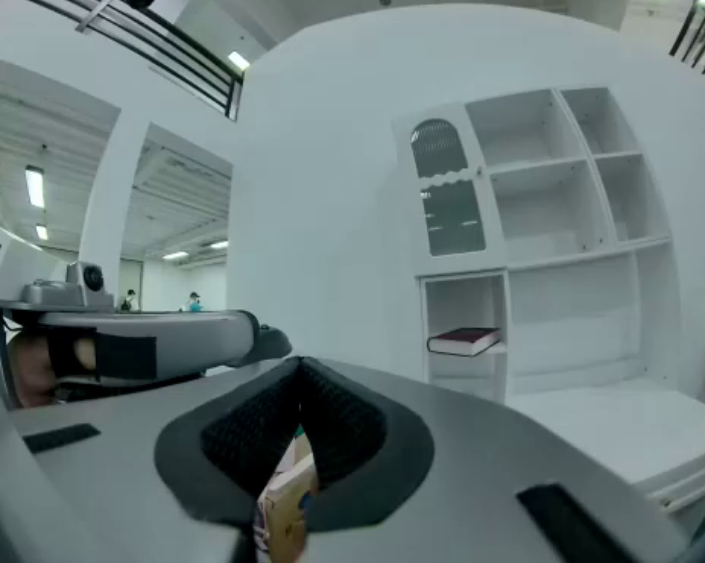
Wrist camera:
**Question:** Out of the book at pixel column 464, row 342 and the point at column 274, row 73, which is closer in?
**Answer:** The book at pixel column 464, row 342

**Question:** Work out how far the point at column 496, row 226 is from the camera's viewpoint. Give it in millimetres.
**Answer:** 692 millimeters

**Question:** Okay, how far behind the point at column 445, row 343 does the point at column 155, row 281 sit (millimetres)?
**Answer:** 3627 millimeters

